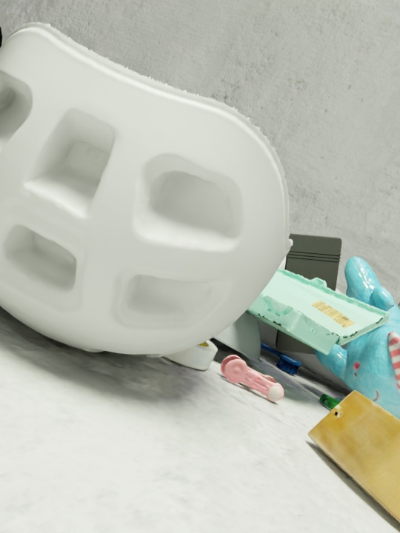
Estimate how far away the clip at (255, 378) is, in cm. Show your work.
Edges: (221, 360), (282, 398)
Actual span ≈ 6.1 cm
Span in pixels = √((282 - 221)² + (398 - 360)²) = 72 px
Focal length ≈ 680 px
Distance = focal length × actual span / span in pixels = 680 × 6.1 / 72 = 57.6 cm
